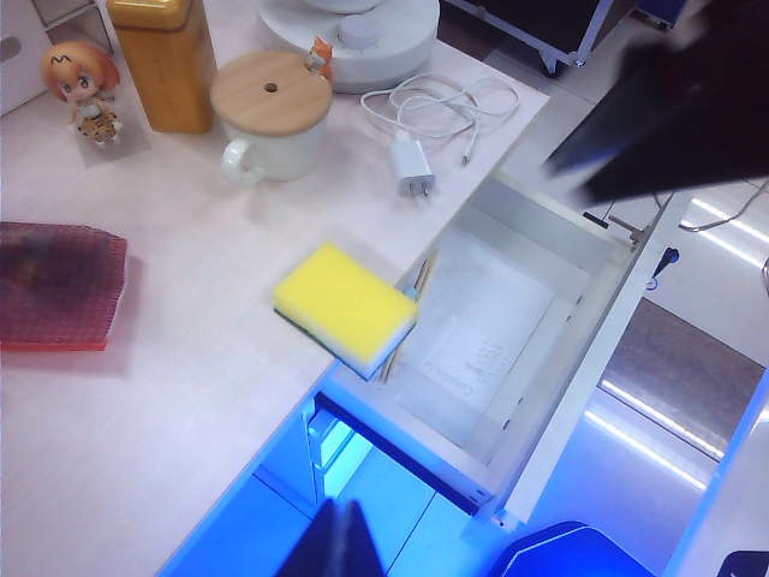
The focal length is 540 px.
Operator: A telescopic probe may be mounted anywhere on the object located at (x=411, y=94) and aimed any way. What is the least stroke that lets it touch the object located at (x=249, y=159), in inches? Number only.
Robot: 4.1
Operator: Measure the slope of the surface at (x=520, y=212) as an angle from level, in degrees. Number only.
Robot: 86
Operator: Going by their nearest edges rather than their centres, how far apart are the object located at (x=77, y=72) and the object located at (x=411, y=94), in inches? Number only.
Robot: 9.3
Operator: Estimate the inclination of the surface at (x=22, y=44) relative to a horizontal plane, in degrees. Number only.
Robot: 88
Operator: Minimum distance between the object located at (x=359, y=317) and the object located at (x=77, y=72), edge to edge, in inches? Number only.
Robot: 9.0
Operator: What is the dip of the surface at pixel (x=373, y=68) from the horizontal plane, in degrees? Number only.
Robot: 89
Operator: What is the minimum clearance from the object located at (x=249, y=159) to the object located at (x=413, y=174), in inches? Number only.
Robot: 2.7
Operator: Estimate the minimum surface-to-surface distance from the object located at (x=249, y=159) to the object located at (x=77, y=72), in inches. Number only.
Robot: 4.4
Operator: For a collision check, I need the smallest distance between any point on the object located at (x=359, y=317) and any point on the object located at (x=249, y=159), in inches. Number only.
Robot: 3.6
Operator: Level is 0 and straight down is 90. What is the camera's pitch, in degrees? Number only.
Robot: 59
